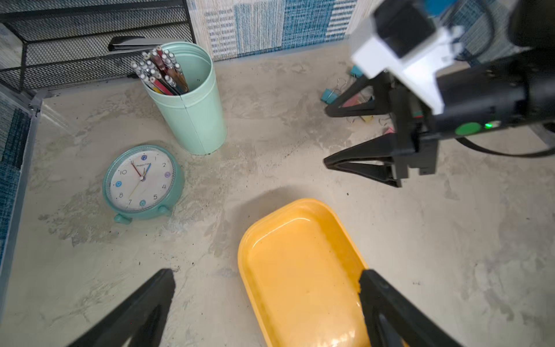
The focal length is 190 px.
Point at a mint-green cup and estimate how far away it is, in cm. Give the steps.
Pixel: (191, 112)
Edges: (156, 105), (218, 92)
Apparent size = √((218 - 156)² + (105 - 92)²) = 63 px
Real size ≈ 9.2 cm
Distance from the camera = focal length × real size / apparent size = 190 × 9.2 / 63 = 27.7 cm
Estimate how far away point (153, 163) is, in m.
0.354
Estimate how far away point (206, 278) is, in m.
0.315
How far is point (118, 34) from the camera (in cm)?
38.3
